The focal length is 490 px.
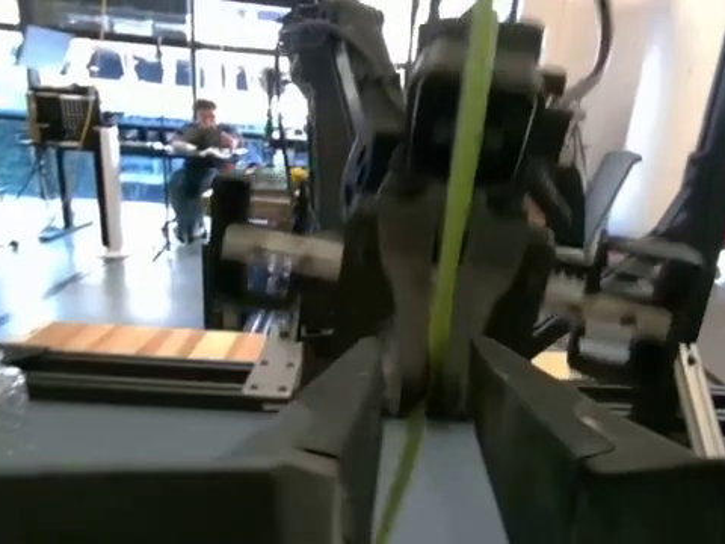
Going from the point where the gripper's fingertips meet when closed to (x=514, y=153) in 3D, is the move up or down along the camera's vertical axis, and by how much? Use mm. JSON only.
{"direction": "up", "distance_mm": 65}

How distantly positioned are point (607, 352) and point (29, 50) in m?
4.95

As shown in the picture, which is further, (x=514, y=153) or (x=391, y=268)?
(x=514, y=153)

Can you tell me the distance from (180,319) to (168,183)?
1.50 m

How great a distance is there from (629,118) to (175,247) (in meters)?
3.74

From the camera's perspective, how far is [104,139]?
11.542 ft

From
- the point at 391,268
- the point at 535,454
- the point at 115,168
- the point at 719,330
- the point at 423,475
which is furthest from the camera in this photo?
the point at 115,168

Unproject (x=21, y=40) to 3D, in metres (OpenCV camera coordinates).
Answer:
(-2.671, -1.820, 3.925)

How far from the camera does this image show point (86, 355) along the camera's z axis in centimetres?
57.4

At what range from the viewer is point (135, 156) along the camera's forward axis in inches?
156.15

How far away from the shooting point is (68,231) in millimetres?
4182

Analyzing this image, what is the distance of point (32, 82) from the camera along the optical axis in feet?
13.04

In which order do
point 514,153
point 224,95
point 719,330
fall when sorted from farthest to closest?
point 224,95 > point 719,330 > point 514,153

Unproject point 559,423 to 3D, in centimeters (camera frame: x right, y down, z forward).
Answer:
(2.7, 2.1, 6.6)

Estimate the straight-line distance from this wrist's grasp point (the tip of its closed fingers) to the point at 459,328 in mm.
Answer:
31

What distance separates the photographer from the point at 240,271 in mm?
210

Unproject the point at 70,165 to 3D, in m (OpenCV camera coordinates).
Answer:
(-2.383, -0.869, 4.066)

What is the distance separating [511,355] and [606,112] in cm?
445.9

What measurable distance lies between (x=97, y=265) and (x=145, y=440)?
349.7cm

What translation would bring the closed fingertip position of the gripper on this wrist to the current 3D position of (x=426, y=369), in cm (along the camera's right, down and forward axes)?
(0.2, 0.5, 1.6)

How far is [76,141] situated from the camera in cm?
363.7

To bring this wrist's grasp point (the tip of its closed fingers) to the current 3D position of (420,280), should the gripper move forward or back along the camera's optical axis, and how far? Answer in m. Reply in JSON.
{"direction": "forward", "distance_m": 0.048}

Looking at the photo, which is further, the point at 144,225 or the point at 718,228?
the point at 144,225

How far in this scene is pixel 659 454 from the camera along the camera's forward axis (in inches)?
2.25

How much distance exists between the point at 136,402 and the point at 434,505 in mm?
320

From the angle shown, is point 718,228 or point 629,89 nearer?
point 718,228

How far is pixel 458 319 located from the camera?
139 millimetres
